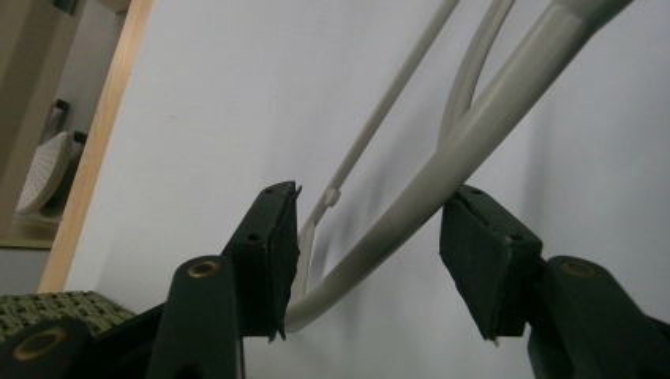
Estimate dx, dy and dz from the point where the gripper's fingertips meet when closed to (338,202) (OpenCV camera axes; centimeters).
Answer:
(-0.8, 0.1, 10.2)

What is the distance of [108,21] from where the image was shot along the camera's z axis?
1.763 metres

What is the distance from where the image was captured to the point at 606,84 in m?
0.160

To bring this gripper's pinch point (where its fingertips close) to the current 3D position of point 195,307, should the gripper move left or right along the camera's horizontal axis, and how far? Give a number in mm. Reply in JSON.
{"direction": "left", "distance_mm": 34}

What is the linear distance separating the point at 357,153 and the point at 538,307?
15.6 centimetres

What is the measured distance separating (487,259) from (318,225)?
0.487ft

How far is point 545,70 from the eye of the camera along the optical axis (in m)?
0.063

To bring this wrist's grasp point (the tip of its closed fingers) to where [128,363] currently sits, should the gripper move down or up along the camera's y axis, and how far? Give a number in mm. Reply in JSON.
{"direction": "down", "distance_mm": 25}

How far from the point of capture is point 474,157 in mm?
74

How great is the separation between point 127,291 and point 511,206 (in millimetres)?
305

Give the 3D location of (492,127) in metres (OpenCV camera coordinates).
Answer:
(0.032, -0.013, 0.070)

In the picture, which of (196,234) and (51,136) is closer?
(196,234)

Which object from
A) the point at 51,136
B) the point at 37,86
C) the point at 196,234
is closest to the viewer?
the point at 196,234

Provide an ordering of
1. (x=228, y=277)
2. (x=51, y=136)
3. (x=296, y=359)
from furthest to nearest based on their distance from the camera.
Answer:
(x=51, y=136)
(x=296, y=359)
(x=228, y=277)

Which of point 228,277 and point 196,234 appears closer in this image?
point 228,277

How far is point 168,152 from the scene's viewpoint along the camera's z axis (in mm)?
308

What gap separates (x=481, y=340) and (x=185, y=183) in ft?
0.802

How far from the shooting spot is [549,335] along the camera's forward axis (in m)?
0.065

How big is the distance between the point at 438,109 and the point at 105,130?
398mm

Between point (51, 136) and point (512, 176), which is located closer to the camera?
point (512, 176)

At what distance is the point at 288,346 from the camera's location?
0.210 metres

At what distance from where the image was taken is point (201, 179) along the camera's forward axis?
0.918 feet

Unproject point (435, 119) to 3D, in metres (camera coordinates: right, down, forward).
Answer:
(0.057, -0.040, 0.197)

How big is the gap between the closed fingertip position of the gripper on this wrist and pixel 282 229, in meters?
0.035

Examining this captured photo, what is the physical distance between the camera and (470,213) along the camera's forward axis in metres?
0.084

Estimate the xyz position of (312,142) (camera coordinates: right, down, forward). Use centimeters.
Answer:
(-1.6, -3.2, 23.4)

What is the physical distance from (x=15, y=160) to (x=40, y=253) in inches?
12.38
